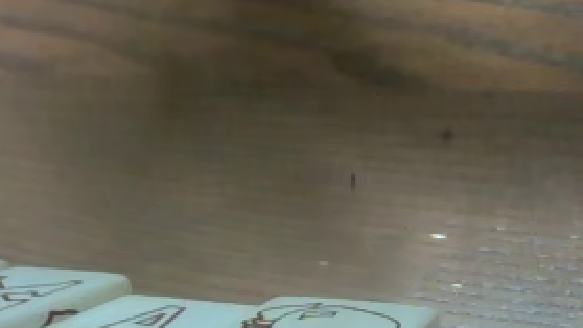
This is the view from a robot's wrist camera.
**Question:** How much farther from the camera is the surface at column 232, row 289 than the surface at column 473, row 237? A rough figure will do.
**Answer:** Approx. 4 cm.

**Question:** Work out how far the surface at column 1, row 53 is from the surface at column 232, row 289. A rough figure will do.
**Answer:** Approx. 16 cm.

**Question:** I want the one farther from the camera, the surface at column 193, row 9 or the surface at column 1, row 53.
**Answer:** The surface at column 1, row 53.

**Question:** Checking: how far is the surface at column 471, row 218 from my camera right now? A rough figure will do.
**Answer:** Approx. 22 cm.

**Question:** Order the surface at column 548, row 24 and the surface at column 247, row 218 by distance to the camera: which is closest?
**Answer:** The surface at column 548, row 24.

